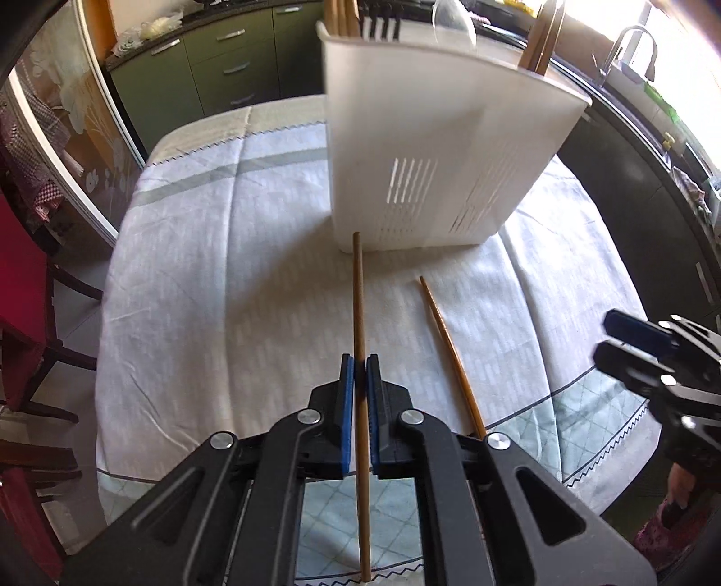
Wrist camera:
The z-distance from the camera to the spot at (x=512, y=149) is 4.7 inches.
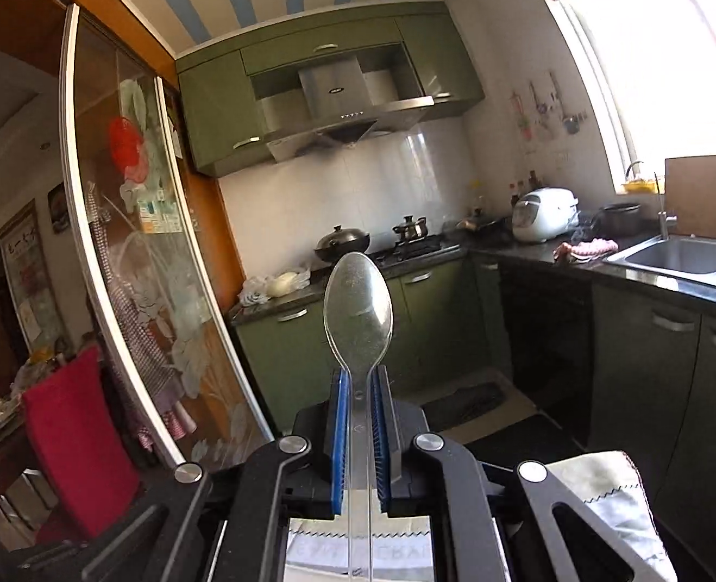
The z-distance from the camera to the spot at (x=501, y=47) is 54.9 inches.
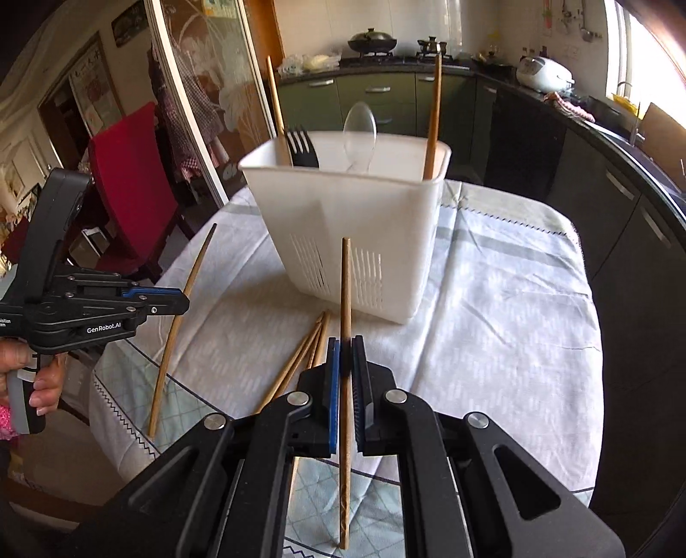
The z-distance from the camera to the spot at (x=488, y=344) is 8.7 inches.
